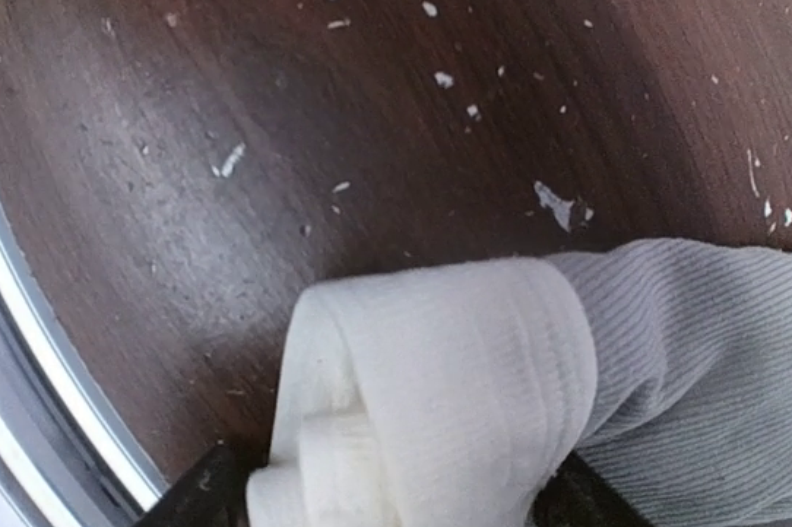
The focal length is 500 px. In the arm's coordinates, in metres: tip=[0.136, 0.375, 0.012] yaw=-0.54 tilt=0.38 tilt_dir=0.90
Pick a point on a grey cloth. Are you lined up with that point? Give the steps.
Grey cloth: pixel (715, 425)
Going straight down, the gripper lands at: (386, 463)
Gap right in the image ≈ 0.068 m
Gap up in the image ≈ 0.008 m
Image right, in the arm's axes = (cos(yaw), sin(yaw)) = (cos(-0.54), sin(-0.54)) = (0.858, -0.514)
Image up, in the arm's axes = (-sin(yaw), cos(yaw)) = (0.514, 0.858)
Move = gap right × image right + gap up × image up = 0.068 × (0.858, -0.514) + 0.008 × (0.514, 0.858) = (0.062, -0.028) m
Target = tip + move = (0.136, 0.375) + (0.062, -0.028) = (0.198, 0.347) m
Length of the move = √(0.062² + (-0.028)²) = 0.068 m
Lined up (within 0.02 m)? 0.068 ≥ 0.02, so no
